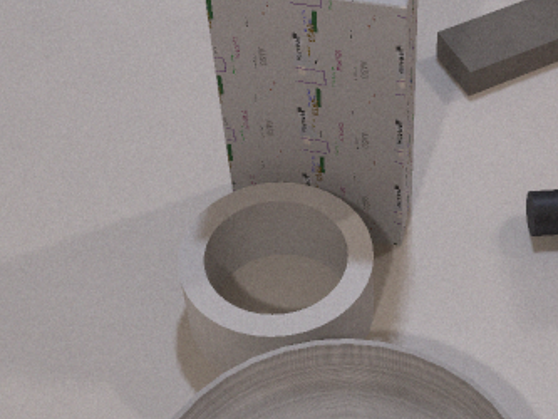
Q1. Tell me if the box near column 317, row 69 is nearer to the camera than 300 millimeters. Answer yes or no.
A1. no

Q2. Tell me the distance between the surface at column 282, row 394 and the box near column 317, row 69. In millimetres, please.
A2. 164 millimeters

Q3. What's the depth to the surface at column 273, row 252 in millimetres?
A3. 724 millimeters

Q4. how far is the surface at column 372, row 170 from the surface at column 222, row 96 in real life
In millimetres, please.
A4. 90 millimeters

Q5. Tell me: the surface at column 69, row 20 or the surface at column 404, row 374, which is nearer the camera?
A5. the surface at column 404, row 374

Q6. Between the surface at column 404, row 374 and the surface at column 423, row 136, how far is it in millimetres?
A6. 207 millimeters

